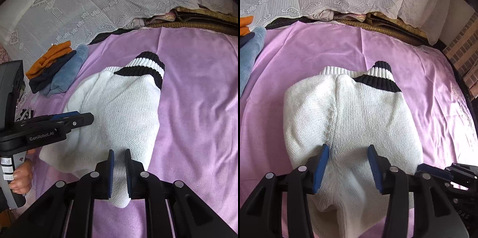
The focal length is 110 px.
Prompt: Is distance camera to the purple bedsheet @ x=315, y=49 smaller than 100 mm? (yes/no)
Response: no

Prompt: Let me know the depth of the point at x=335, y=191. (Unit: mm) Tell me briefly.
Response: Maybe 88 mm.

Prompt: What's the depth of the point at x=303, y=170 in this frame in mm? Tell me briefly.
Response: I'd say 69 mm.

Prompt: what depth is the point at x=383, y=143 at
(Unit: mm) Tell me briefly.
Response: Depth: 128 mm.

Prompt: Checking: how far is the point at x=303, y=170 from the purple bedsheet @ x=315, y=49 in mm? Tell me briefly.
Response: The distance is about 298 mm.

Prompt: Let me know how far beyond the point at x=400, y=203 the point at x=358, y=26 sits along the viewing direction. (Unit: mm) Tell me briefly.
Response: 350 mm.

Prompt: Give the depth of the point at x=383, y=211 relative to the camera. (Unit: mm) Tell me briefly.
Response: The point at x=383, y=211 sits about 94 mm away.

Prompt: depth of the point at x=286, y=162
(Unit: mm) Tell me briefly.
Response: It's roughly 122 mm from the lens.

